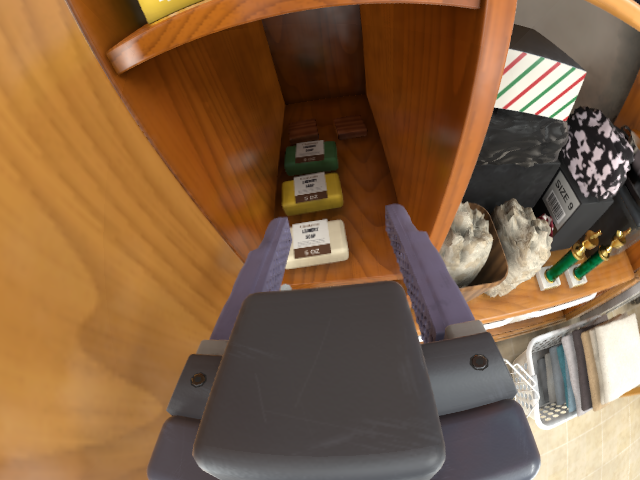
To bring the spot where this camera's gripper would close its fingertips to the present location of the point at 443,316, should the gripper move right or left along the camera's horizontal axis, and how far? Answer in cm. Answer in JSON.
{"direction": "right", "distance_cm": 2.8}

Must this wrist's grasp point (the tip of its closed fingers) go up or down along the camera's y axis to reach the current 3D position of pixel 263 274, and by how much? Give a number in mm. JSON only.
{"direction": "down", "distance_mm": 25}

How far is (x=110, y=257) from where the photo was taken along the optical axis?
96mm

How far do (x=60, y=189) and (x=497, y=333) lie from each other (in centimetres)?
141.8

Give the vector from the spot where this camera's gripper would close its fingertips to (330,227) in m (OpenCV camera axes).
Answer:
(0.004, -0.007, 0.214)

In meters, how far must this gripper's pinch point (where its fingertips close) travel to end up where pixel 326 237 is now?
0.207

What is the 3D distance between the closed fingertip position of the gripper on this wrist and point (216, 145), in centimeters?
16.6

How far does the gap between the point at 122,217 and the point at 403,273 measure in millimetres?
134

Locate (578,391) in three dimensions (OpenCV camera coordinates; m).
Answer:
(1.050, 0.616, 0.640)

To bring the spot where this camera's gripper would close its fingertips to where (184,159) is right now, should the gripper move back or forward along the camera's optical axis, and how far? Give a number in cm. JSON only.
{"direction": "forward", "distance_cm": 2.6}

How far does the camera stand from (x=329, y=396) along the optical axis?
0.101 feet

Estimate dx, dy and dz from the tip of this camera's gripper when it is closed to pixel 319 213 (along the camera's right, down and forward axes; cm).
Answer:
(-1.2, -3.2, 27.0)

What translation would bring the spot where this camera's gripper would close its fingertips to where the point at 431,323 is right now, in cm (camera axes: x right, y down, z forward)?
(2.4, 3.7, -8.9)

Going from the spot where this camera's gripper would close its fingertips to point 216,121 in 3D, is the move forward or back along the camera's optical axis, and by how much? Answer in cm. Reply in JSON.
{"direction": "forward", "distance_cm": 8.6}

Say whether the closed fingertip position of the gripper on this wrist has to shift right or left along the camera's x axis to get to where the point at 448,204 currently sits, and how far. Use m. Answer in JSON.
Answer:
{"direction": "right", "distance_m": 0.103}

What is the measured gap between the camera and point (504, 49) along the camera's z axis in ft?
0.334

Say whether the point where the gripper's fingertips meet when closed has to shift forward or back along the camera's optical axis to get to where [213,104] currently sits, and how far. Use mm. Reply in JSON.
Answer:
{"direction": "forward", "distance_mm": 78}

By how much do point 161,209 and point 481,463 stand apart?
16.9cm

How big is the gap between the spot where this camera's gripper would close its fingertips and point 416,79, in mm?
177

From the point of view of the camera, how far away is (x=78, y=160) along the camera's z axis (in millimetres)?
78
